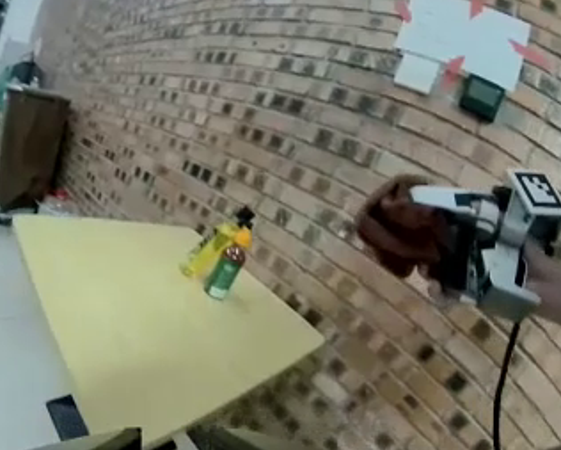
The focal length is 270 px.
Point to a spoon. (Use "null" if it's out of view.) null
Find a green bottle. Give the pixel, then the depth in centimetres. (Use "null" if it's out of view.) <226, 271>, 55.6 centimetres
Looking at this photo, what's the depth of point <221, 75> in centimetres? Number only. 95.8
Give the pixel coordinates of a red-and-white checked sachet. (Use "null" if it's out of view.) null
